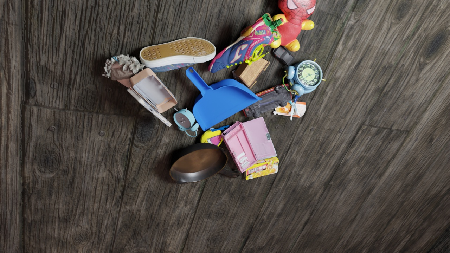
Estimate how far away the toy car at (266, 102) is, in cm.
119.5
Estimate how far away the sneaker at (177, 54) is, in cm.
100.9
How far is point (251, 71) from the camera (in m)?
1.07
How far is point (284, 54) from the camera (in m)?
1.11
